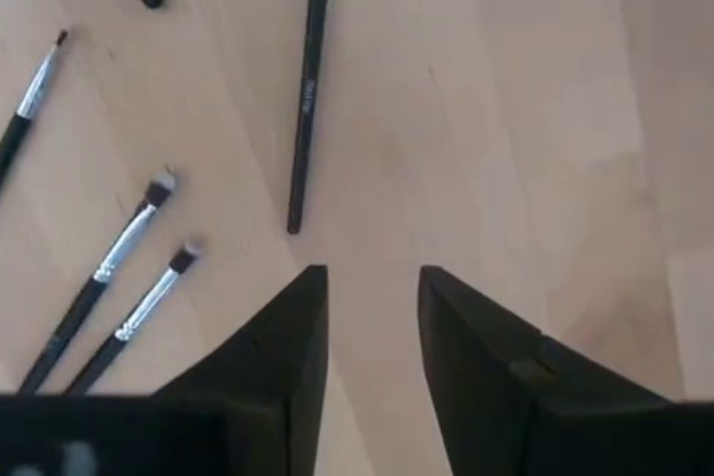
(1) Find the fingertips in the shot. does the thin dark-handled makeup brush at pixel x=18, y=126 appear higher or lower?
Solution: higher
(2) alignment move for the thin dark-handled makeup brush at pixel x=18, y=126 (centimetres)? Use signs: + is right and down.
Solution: (-12.6, -1.8)
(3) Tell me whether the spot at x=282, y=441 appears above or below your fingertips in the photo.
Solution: below
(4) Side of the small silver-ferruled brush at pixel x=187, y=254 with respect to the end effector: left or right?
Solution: left
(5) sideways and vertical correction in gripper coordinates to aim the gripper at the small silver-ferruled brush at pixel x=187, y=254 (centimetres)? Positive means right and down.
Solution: (-6.6, 3.2)
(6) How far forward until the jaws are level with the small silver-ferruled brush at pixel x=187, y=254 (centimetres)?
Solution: 9.1
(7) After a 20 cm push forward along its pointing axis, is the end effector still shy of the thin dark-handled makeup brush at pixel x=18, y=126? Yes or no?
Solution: no
